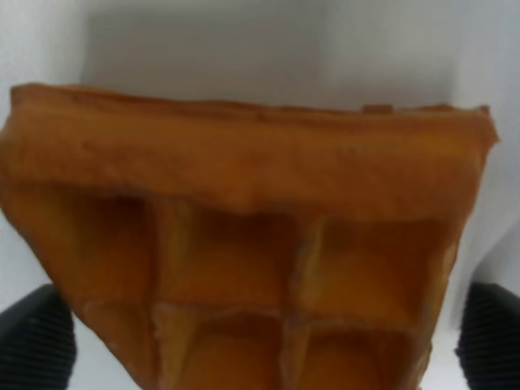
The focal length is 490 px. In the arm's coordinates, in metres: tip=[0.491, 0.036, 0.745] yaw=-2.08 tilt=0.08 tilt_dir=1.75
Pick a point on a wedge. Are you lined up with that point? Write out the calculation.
Wedge: at (260, 345)
Where the gripper would land: (271, 318)
Offset right in the picture: about -0.002 m
Offset up in the picture: about 0.010 m, after correcting for the viewing angle (in raw pixels, the point is below the landing spot)
Picture right, in the arm's axes = (cos(yaw), sin(yaw)) = (cos(-2.08), sin(-2.08)) = (-0.487, -0.873)
Picture up, in the arm's axes = (-sin(yaw), cos(yaw)) = (0.873, -0.487)
Move = offset right * picture right + offset up * picture up = -0.002 * (-0.487, -0.873) + 0.010 * (0.873, -0.487) = (0.010, -0.003) m
Goal = tip + move = (0.491, 0.036) + (0.010, -0.003) = (0.501, 0.033) m
Length of the move = sqrt(0.010^2 + (-0.003)^2) = 0.010 m
Lined up (within 0.02 m)? 0.010 < 0.02, so yes
